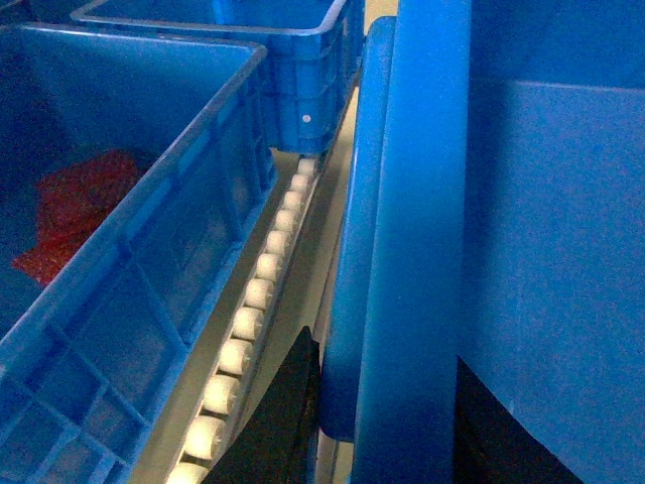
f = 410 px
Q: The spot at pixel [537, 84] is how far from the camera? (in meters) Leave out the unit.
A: 0.271
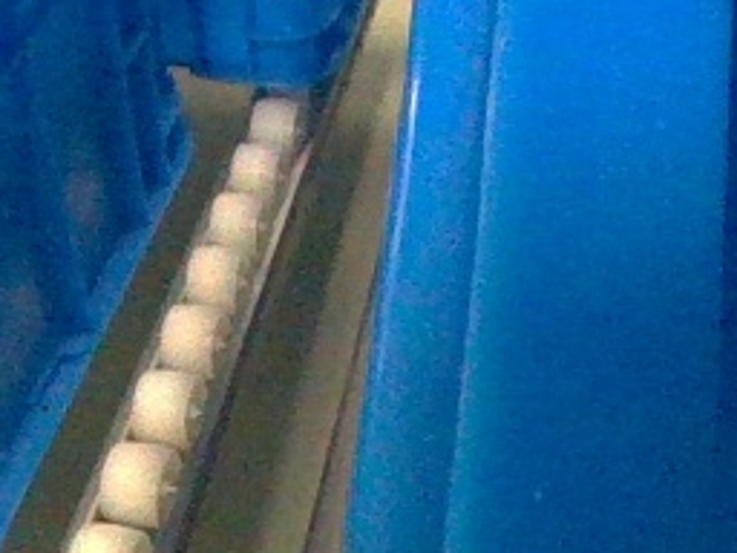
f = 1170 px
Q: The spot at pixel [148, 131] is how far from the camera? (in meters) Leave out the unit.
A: 0.482
